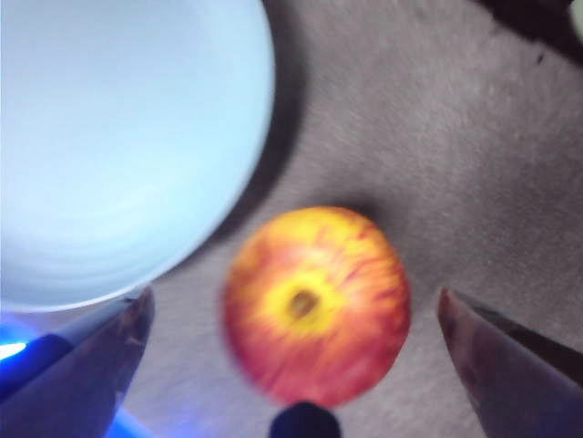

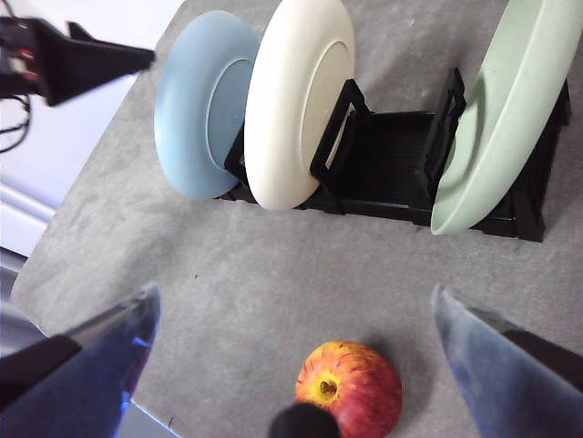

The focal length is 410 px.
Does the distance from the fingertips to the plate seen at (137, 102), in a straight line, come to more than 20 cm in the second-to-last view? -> no
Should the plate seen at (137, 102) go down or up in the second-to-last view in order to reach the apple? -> down
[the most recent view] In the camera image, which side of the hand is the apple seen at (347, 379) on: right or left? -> right
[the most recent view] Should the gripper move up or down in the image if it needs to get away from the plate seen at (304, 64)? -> down
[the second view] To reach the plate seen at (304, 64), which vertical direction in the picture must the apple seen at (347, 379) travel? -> up
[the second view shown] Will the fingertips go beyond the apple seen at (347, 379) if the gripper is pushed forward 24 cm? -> yes
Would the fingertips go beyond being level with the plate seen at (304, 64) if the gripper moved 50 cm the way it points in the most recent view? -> yes
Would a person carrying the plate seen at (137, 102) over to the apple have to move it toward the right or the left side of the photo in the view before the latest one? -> right
